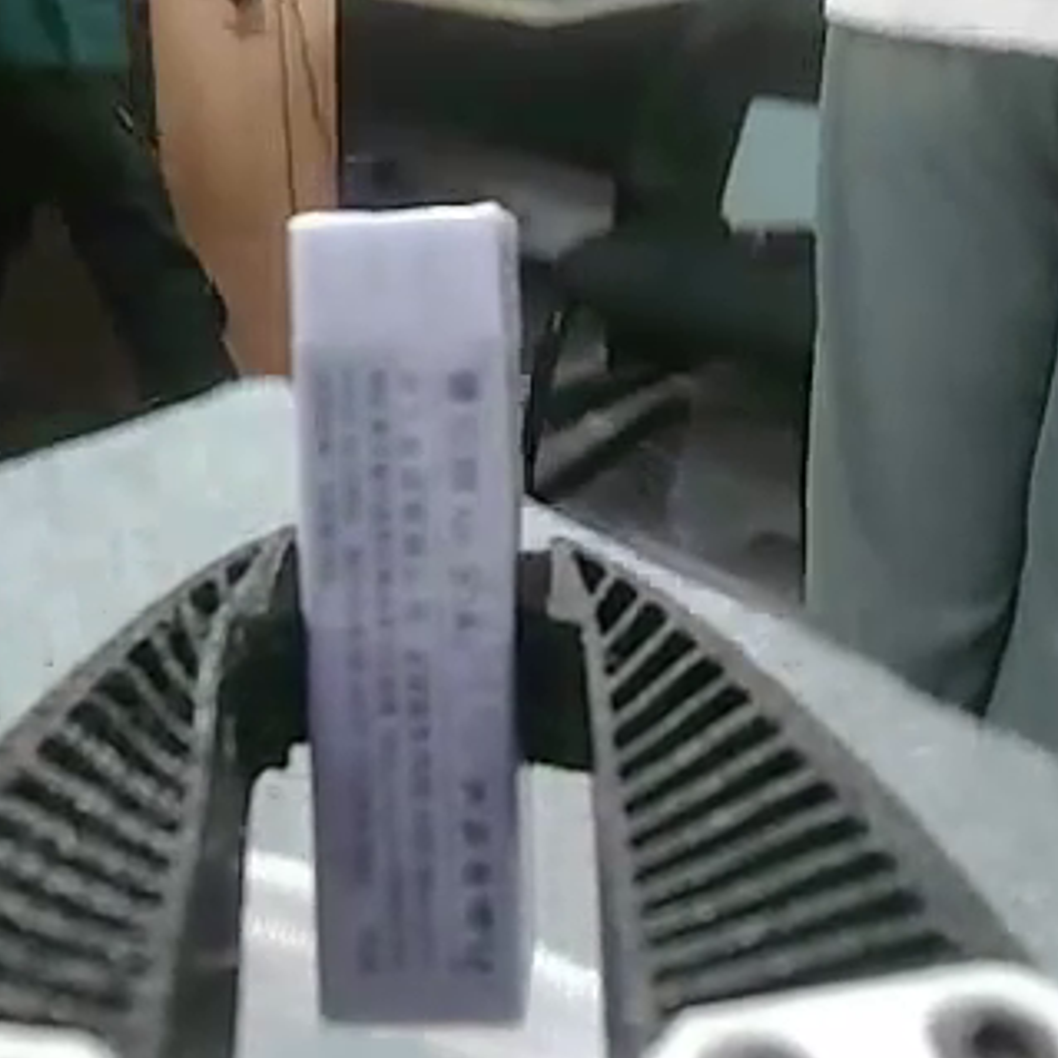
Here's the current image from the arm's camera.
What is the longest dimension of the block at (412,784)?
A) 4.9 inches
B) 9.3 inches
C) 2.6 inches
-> C)
